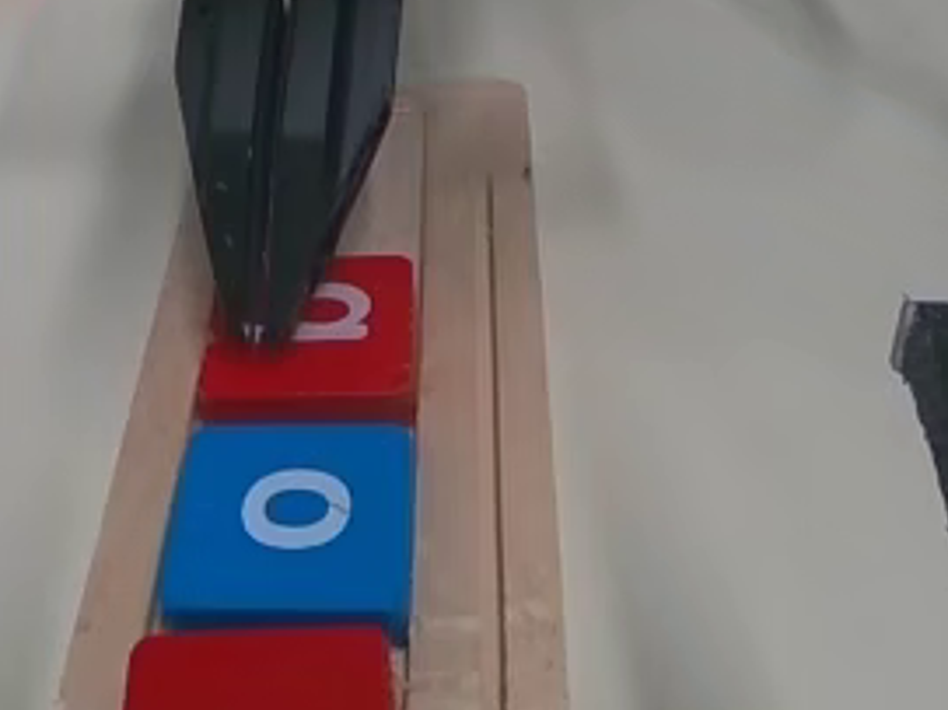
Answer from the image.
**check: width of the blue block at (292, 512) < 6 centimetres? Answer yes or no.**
yes

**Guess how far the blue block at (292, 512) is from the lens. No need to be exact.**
That's 17 centimetres.

